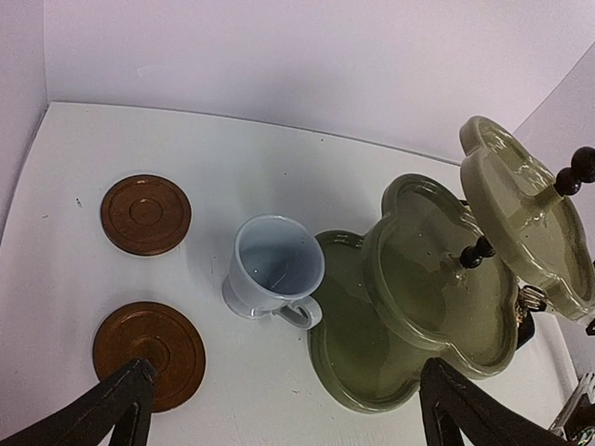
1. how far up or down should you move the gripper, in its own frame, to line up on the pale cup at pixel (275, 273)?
0.110 m down.
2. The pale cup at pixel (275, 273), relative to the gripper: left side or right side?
Left.
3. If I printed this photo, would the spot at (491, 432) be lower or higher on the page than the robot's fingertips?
Lower.
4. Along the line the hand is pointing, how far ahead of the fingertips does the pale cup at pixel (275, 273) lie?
Roughly 0.217 m.
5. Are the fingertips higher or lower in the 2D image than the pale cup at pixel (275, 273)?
Lower.
